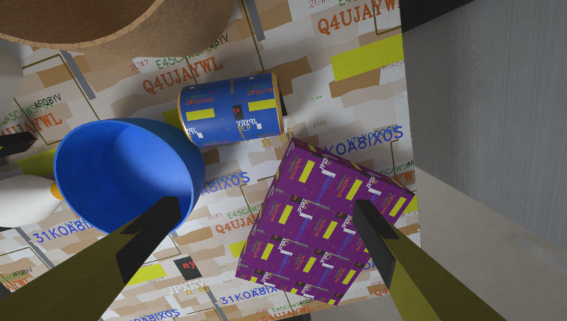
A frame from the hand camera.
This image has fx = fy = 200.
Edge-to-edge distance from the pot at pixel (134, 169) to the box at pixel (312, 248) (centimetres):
9
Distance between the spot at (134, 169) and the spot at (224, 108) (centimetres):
20
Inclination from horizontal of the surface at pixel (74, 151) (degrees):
87
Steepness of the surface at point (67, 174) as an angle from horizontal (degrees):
88
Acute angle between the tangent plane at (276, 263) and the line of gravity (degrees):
90
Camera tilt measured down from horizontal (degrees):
71
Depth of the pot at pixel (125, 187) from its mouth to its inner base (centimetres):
7
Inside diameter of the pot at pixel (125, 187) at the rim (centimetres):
15
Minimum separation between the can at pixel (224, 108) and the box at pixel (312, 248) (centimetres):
2
